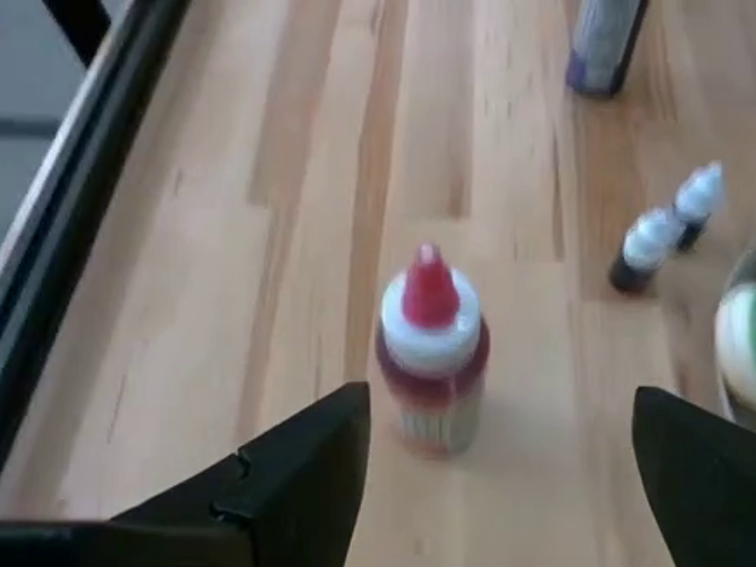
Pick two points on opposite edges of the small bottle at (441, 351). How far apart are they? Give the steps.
Physical size ≈ 3.3 cm
Endpoints: (375, 342), (486, 358)
Apparent size = √((486 − 375)² + (358 − 342)²) = 112 px
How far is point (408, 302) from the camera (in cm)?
14.2
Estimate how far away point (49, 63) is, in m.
1.584
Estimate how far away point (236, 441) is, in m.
0.228
